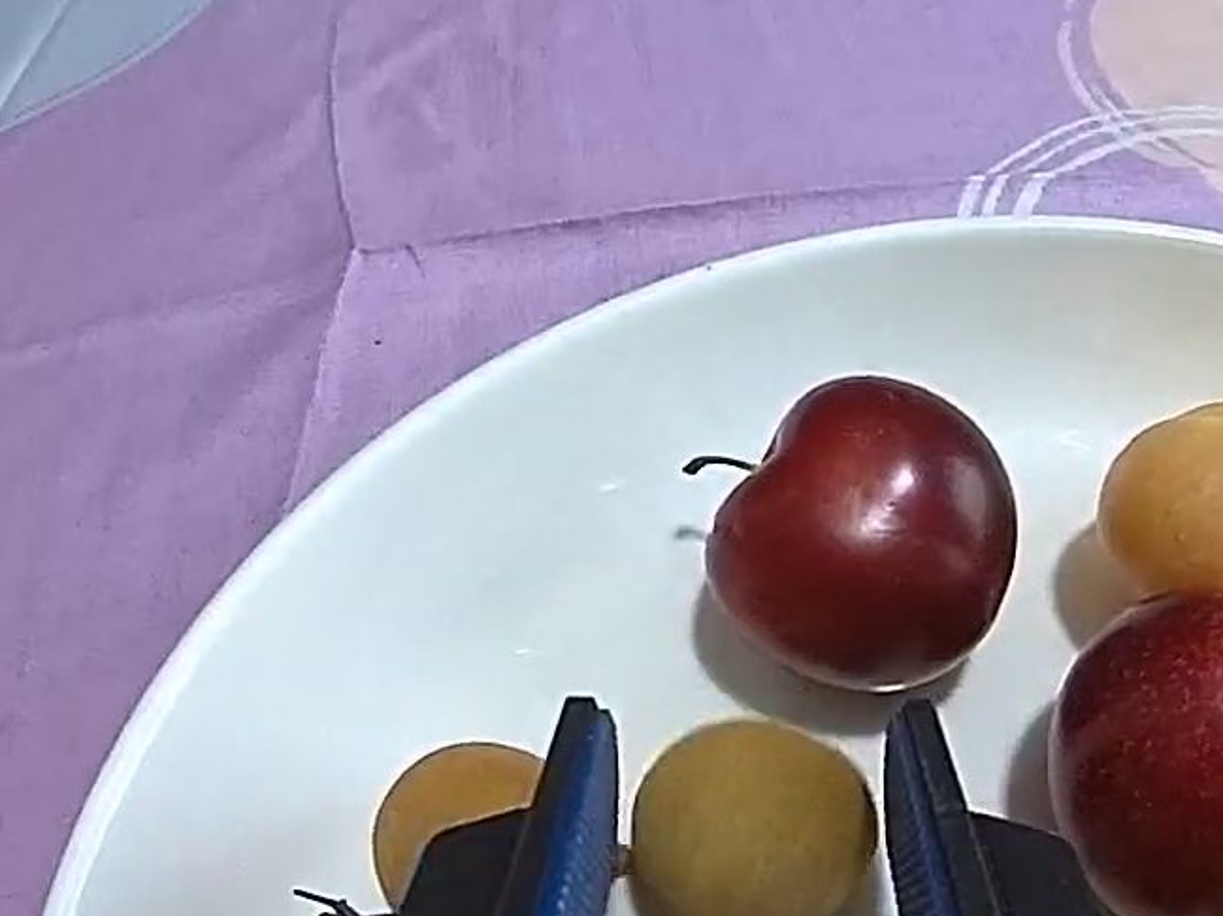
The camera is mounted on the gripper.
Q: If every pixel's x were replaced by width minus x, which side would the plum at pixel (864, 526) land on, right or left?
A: left
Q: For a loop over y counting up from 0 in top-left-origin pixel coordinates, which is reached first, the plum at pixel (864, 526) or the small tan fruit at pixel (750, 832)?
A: the plum
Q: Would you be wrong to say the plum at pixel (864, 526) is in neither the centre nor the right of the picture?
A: yes
